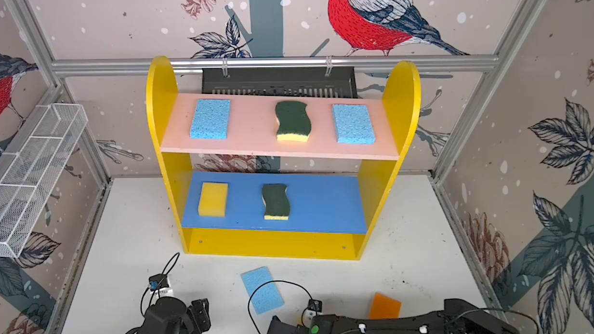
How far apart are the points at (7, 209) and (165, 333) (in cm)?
44.2
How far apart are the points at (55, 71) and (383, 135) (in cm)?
85.6
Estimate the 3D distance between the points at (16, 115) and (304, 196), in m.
0.75
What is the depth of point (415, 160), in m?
1.21
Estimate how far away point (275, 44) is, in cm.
94.3
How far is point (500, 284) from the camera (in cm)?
96.8
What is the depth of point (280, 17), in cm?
89.2
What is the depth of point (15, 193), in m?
0.77
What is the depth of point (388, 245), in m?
1.07
